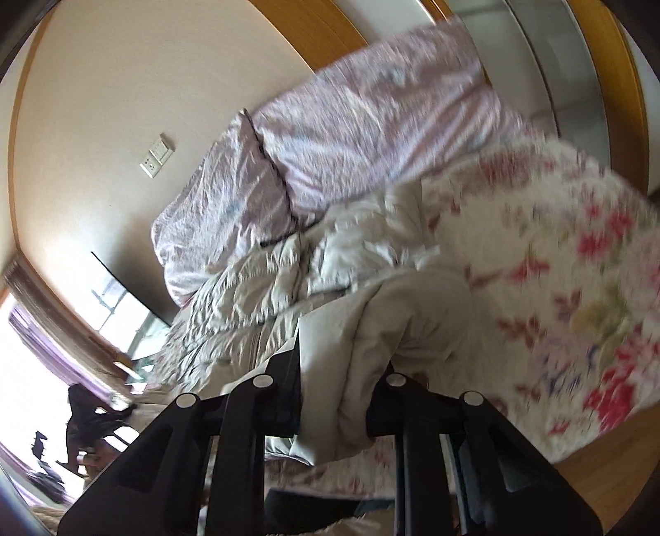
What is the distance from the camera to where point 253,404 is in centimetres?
6.5

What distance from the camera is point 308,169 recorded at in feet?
1.751

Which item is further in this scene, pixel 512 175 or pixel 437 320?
pixel 512 175

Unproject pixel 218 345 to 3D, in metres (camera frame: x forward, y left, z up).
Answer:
(0.364, 0.177, -0.123)

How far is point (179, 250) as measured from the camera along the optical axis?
2.565 ft

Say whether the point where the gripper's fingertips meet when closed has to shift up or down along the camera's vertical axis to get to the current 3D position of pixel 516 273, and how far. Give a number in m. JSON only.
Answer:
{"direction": "up", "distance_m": 0.031}

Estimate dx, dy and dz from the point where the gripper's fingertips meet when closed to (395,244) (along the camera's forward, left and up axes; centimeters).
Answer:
(14.2, -7.1, 6.3)

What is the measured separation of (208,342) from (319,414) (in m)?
0.390

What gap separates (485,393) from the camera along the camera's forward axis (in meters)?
0.154

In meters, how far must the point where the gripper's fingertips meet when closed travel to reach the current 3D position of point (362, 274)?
0.160

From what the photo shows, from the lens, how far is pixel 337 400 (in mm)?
76

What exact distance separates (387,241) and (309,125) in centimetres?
36.9

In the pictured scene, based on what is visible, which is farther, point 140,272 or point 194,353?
point 140,272

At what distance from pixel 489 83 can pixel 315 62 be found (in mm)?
421

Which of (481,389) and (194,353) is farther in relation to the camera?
(194,353)

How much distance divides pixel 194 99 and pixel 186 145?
0.160 metres

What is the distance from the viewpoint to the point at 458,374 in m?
0.182

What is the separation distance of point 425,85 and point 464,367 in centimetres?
50.1

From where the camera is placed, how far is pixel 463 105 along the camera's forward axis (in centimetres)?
36.5

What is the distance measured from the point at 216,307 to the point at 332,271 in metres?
0.248

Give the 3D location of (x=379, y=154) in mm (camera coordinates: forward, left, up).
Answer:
(465, -99, 227)

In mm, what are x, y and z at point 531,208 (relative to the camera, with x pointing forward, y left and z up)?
(241, -256, 77)

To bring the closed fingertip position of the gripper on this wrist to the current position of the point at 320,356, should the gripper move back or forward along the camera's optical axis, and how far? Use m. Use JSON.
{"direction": "back", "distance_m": 0.045}

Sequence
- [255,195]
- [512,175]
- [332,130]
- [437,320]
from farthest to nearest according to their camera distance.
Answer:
[255,195], [332,130], [512,175], [437,320]

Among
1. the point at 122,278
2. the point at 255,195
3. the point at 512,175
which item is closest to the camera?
the point at 512,175

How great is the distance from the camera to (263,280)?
402mm

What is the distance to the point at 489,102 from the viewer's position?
1.136ft
